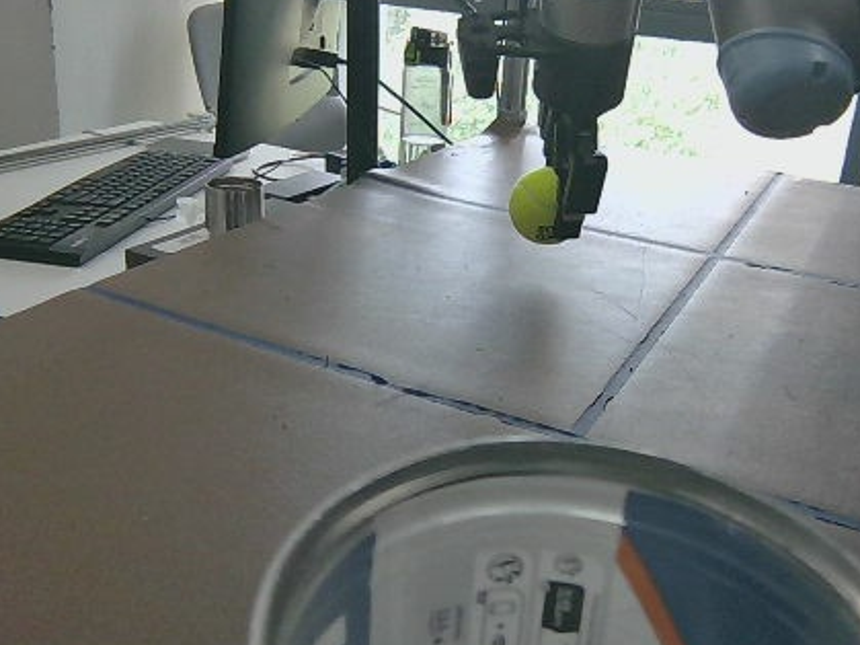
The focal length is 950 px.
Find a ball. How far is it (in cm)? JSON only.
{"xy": [532, 202], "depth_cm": 78.2}
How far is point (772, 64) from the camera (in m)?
0.59
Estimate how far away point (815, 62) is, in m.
0.59
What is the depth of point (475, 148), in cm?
126.2
